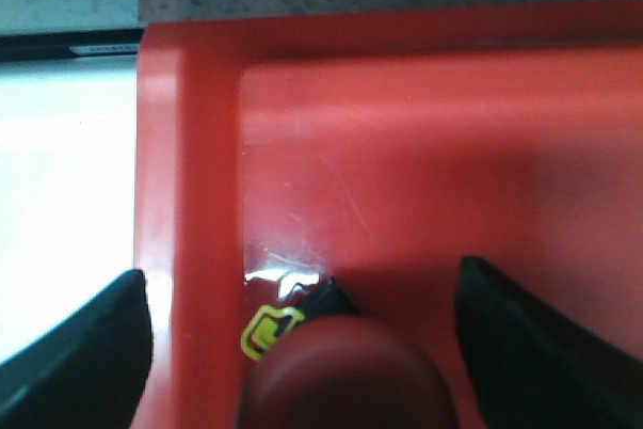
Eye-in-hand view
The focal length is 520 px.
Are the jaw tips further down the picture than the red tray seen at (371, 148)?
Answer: Yes.
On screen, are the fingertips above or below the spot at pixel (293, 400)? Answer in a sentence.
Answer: The fingertips appear above the spot at pixel (293, 400) in the frame.
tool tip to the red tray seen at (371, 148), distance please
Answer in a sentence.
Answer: From the fingertips, the distance to the red tray comes to 6.9 centimetres.
